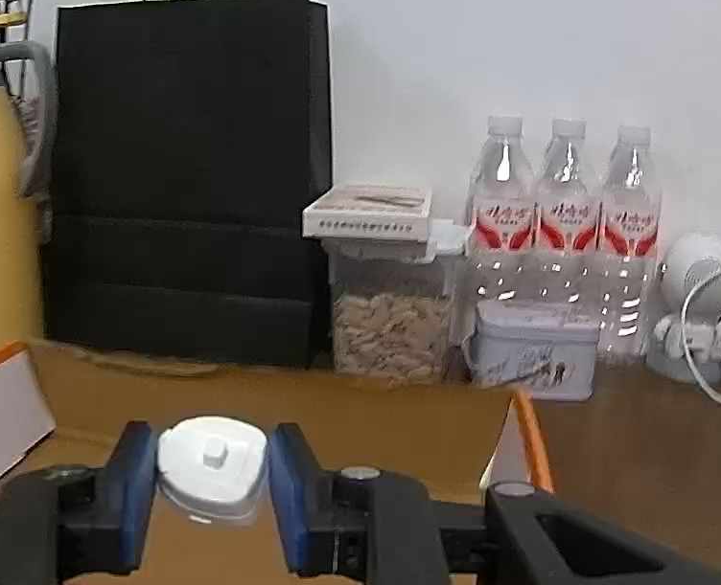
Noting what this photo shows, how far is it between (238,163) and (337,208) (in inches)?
3.94

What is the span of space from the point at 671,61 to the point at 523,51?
15.3 centimetres

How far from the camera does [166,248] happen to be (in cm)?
61.4

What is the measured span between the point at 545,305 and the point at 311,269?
212 millimetres

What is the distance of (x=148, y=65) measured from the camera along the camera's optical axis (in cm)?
58.6

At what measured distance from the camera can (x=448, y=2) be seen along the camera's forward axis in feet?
2.10

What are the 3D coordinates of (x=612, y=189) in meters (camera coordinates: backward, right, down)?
(-0.642, 0.241, -0.094)

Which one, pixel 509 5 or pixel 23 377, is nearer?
pixel 23 377

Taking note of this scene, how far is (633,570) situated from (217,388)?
0.37 metres

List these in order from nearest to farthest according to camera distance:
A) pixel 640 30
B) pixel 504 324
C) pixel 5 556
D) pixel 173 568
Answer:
pixel 5 556 → pixel 173 568 → pixel 504 324 → pixel 640 30

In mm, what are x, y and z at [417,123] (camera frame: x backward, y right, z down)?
(-674, 58, -161)

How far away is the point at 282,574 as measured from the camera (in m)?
0.34

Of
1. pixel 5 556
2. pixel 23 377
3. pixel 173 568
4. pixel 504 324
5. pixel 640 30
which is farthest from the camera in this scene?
pixel 640 30

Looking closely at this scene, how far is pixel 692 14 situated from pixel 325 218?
1.401 ft

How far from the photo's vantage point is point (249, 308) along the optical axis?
610 millimetres

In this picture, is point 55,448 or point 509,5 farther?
point 509,5

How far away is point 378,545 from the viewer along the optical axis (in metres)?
0.08

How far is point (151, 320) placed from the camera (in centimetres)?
62.7

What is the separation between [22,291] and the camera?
1.770ft

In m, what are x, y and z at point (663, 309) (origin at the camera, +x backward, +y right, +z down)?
(-0.662, 0.303, 0.018)

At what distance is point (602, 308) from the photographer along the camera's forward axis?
64.5 cm

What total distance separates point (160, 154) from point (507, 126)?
1.030ft
